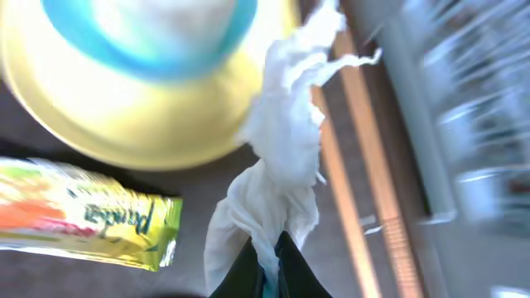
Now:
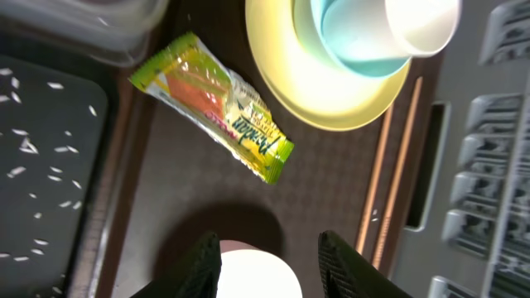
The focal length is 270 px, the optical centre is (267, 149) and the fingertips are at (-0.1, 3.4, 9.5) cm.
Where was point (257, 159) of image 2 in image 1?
[133, 245]
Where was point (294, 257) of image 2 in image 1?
out of view
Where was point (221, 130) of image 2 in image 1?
[69, 234]
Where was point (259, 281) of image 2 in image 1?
out of view
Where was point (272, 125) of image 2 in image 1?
[130, 193]
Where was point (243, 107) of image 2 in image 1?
[75, 193]
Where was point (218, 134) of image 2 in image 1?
[61, 245]
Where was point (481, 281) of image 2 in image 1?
out of view
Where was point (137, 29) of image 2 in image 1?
out of view
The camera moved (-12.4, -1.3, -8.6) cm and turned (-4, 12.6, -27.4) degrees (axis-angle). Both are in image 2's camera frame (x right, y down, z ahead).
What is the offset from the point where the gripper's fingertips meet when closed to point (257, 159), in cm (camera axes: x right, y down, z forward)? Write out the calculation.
Same point in image 1: (133, 245)
Lens distortion: small
Corrected for the turn = (133, 245) rotated by (4, -12.6, 27.4) degrees = (22, 141)
Disparity in x = 22 - 257 = -235 px
Pixels from centre = 22 - 267 = -245 px
Depth = (focal length * move right - pixels from centre * move ahead) / disparity = (270 * (-12.4) - (-245) * (-8.6)) / (-235) = (-3348 - 2107) / (-235) = -5455 / (-235) = 23.2 cm
Right of the camera = (x - centre x) * depth / focal length = (257 - 267) * 23.2 / 270 = -0.9 cm
Down from the camera = (y - centre y) * depth / focal length = (159 - 149) * 23.2 / 270 = 0.9 cm
From the fingertips = (right, down, depth) - fingertips = (-0.9, 0.9, 23.2) - (-0.1, 3.4, 9.5) = (-0.8, -2.5, 13.7) cm
Between the fingers? no
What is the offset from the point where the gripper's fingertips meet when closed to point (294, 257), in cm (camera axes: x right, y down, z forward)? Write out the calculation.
Same point in image 1: out of view, so can't triangulate
Depth by eye ≈ 26.7 cm
Right of the camera = (x - centre x) * depth / focal length = (294 - 267) * 26.7 / 270 = 2.7 cm
Down from the camera = (y - centre y) * depth / focal length = (257 - 149) * 26.7 / 270 = 10.7 cm
From the fingertips = (right, down, depth) - fingertips = (2.7, 10.7, 26.7) - (-0.1, 3.4, 9.5) = (2.8, 7.3, 17.2) cm
Between the fingers? no
